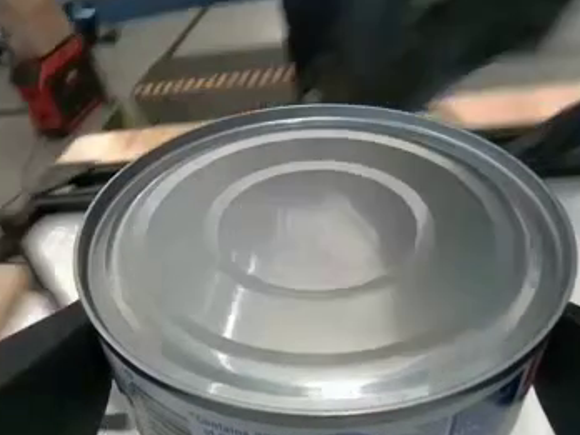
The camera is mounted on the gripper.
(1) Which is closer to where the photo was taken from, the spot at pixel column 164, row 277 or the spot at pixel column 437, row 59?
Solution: the spot at pixel column 164, row 277
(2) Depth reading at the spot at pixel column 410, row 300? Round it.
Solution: approximately 8 centimeters
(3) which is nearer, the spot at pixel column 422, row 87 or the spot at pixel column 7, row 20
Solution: the spot at pixel column 422, row 87
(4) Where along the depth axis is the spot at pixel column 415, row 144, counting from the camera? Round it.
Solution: approximately 11 centimeters
